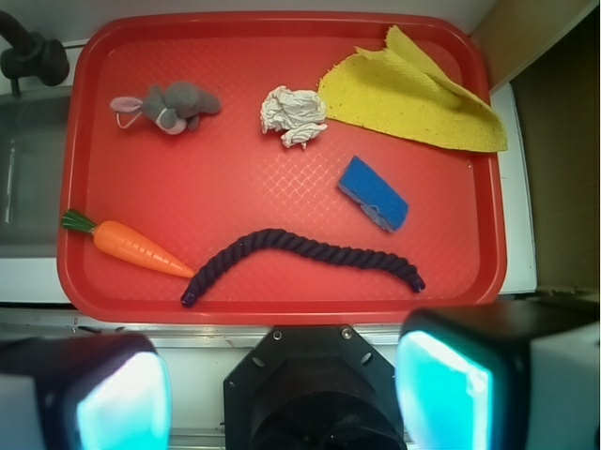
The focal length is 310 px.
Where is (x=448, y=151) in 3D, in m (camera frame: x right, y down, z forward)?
(0.154, -0.074, 0.287)

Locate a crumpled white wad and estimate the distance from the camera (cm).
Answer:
(293, 114), 25.3 cm

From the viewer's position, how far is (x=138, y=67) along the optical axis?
293 mm

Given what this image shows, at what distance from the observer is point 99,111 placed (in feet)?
0.952

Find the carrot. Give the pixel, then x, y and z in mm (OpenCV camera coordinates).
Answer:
[136,245], at (-128, 13, 262)

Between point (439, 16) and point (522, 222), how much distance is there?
221mm

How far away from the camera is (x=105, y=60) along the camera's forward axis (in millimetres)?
294

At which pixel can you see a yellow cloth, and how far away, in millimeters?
[403, 94], 280 millimeters

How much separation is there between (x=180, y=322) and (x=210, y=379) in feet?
0.195

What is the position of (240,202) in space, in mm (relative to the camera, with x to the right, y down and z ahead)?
(-40, -24, 280)

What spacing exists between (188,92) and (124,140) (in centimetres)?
8.8

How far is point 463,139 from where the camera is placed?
28.0 cm

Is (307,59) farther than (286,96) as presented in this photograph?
Yes

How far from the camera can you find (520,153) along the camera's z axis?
0.968 feet

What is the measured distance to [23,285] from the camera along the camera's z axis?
28.7 centimetres

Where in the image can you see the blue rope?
(311, 250)

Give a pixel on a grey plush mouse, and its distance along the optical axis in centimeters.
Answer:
[169, 105], 25.5 centimeters

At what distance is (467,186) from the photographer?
0.937 feet

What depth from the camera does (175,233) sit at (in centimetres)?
27.9

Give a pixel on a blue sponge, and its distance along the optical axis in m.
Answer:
[375, 194], 0.268 m

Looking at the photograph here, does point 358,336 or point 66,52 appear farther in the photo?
point 66,52

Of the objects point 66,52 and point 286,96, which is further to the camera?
point 66,52

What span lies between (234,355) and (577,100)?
1.190 feet
